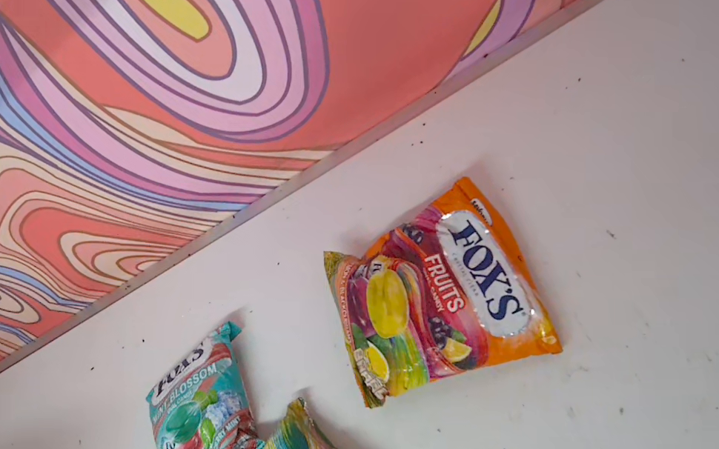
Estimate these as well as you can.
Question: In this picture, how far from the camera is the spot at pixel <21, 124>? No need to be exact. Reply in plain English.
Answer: The spot at pixel <21, 124> is at a depth of 44 cm.

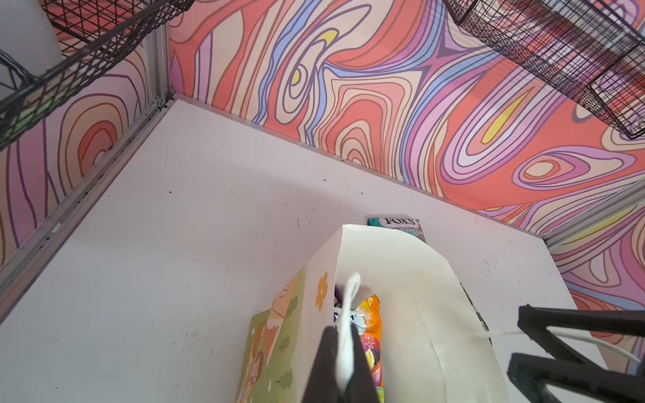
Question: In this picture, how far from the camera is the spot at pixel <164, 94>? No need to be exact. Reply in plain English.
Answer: The spot at pixel <164, 94> is at a depth of 60 cm.

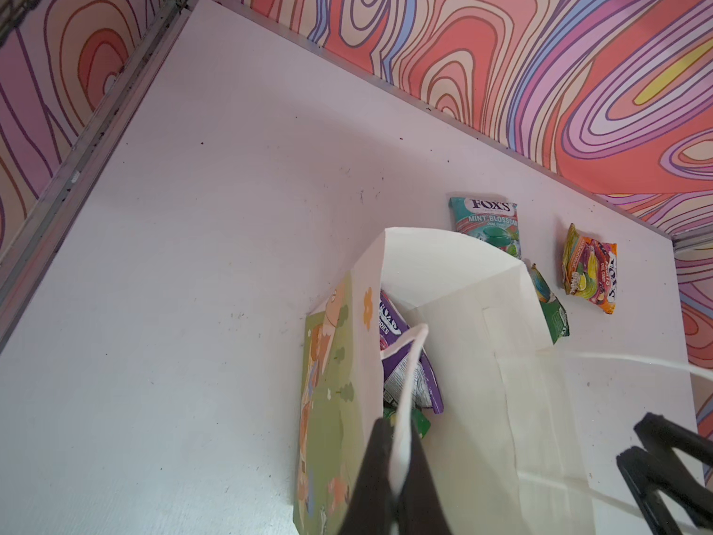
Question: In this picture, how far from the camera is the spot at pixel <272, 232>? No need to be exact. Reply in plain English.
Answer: The spot at pixel <272, 232> is at a depth of 44 cm.

